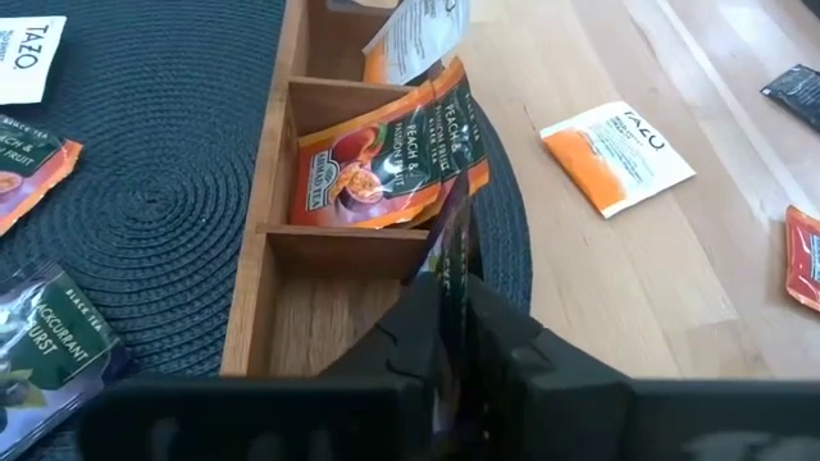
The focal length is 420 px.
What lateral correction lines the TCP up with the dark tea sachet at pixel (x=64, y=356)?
Close to 14.3 centimetres left.
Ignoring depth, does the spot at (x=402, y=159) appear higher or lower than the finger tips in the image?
The spot at (x=402, y=159) is higher in the image.
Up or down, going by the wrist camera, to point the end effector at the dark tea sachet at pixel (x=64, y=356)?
Down, in the image.
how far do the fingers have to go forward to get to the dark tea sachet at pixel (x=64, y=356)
3.5 centimetres in the pointing direction.
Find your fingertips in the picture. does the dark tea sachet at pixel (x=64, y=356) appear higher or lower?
In the picture, the dark tea sachet at pixel (x=64, y=356) appears lower than the fingertips.
